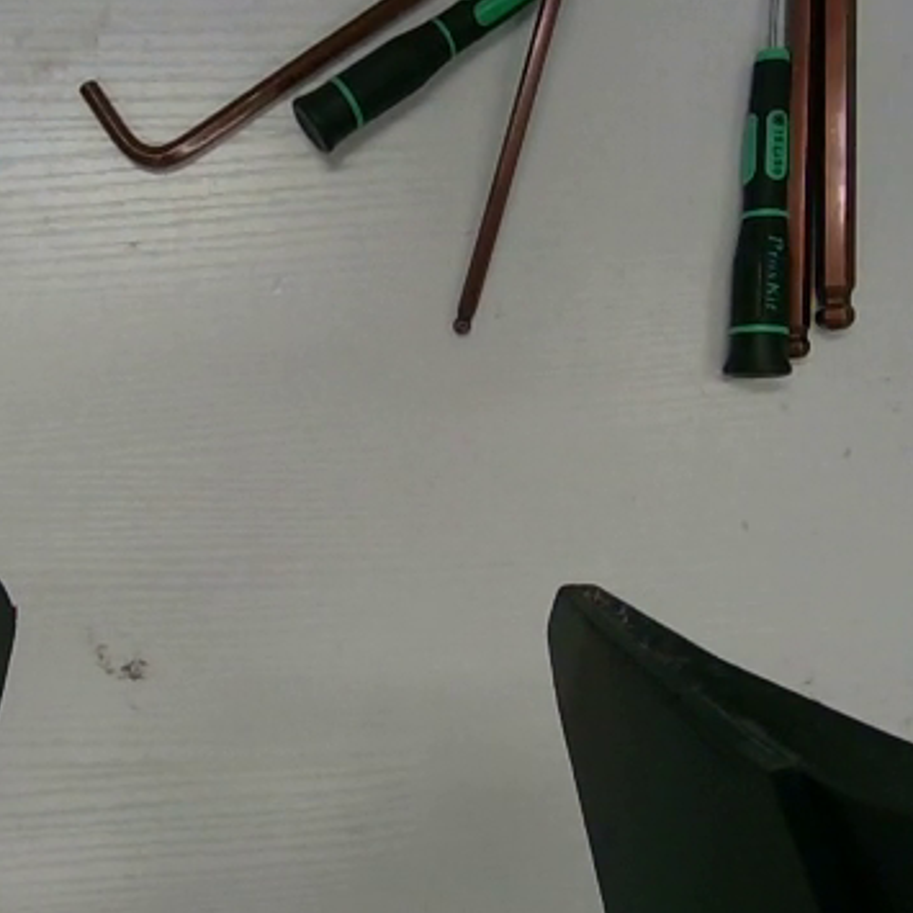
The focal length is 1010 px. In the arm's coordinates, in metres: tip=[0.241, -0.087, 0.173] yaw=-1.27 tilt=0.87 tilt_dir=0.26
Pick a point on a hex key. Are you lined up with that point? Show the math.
Hex key: pixel (199, 140)
Going straight down, the gripper lands at: (274, 535)
Offset right in the picture ≈ -0.023 m
Offset up in the picture ≈ 0.119 m
Picture right, in the arm's axes = (cos(yaw), sin(yaw)) = (cos(-1.27), sin(-1.27)) = (0.296, -0.955)
Picture up, in the arm's axes = (-sin(yaw), cos(yaw)) = (0.955, 0.296)
Move = offset right * picture right + offset up * picture up = -0.023 * (0.296, -0.955) + 0.119 * (0.955, 0.296) = (0.107, 0.057) m
New position = tip + move = (0.241, -0.087) + (0.107, 0.057) = (0.348, -0.030) m
Length of the move = sqrt(0.107^2 + 0.057^2) = 0.121 m
Lined up (within 0.02 m)? 0.121 >= 0.02, so no
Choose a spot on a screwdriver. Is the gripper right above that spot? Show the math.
Screwdriver: pixel (757, 343)
Going straight down, the gripper lands at: (274, 535)
Offset right in the picture ≈ 0.141 m
Offset up in the picture ≈ 0.058 m
Picture right, in the arm's axes = (cos(yaw), sin(yaw)) = (cos(-1.27), sin(-1.27)) = (0.296, -0.955)
Picture up, in the arm's axes = (-sin(yaw), cos(yaw)) = (0.955, 0.296)
Move = offset right * picture right + offset up * picture up = 0.141 * (0.296, -0.955) + 0.058 * (0.955, 0.296) = (0.097, -0.117) m
New position = tip + move = (0.241, -0.087) + (0.097, -0.117) = (0.338, -0.204) m
Length of the move = sqrt(0.097^2 + (-0.117)^2) = 0.152 m
Lined up (within 0.02 m)? 0.152 >= 0.02, so no
